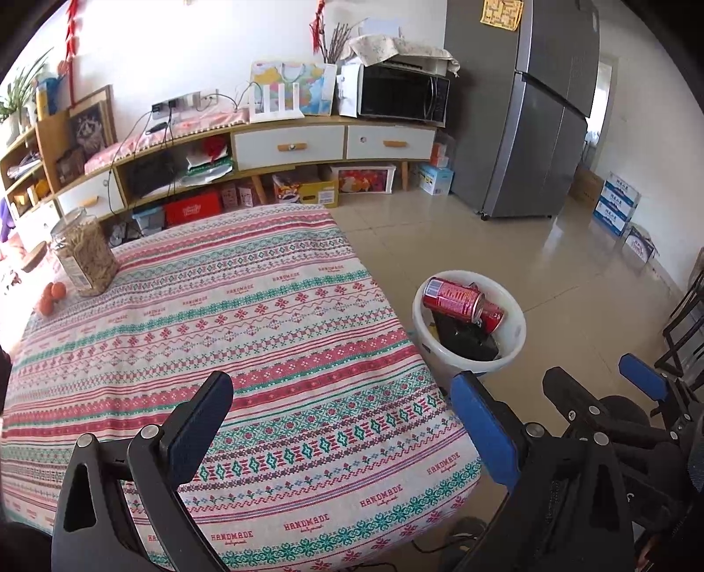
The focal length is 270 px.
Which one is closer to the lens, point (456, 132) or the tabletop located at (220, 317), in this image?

the tabletop located at (220, 317)

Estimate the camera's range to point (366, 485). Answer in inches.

8.2 in

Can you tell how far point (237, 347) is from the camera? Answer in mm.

312 mm

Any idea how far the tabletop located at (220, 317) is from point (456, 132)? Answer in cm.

154.9 cm

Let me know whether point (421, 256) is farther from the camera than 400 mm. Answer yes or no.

yes

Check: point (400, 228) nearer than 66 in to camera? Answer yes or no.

yes

